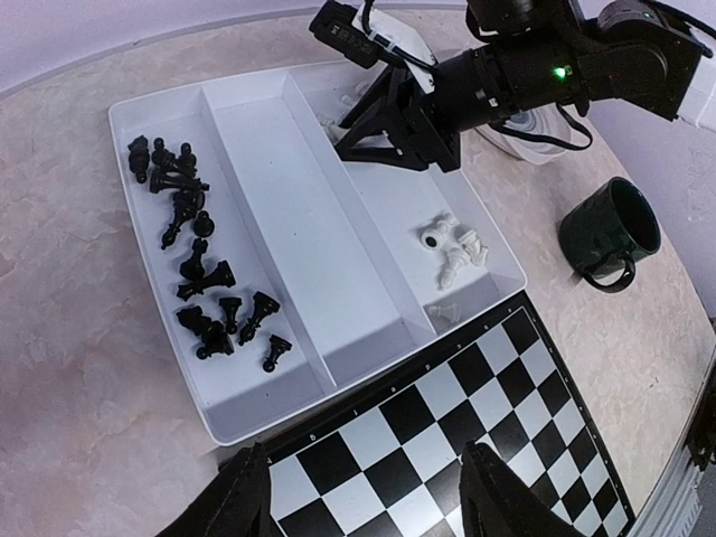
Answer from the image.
To bring the tool in line with the mug, nudge it right.
Projected onto the approach axis, the distance from the fingertips to the mug comes to 25 cm.
The white tray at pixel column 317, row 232 is positioned to the gripper's left.
The white tray is at a depth of 30 cm.
